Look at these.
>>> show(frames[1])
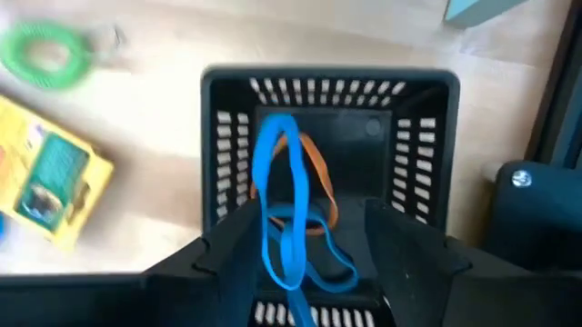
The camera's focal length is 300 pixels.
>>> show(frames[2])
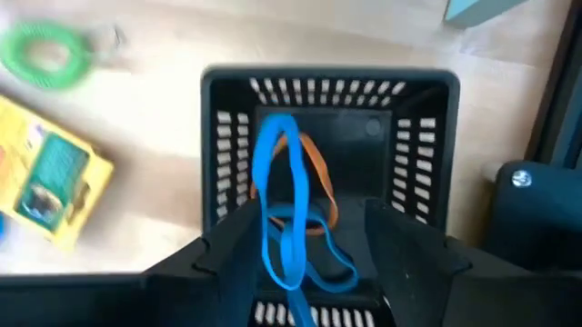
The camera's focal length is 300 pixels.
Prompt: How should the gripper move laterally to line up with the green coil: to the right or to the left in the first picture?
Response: left

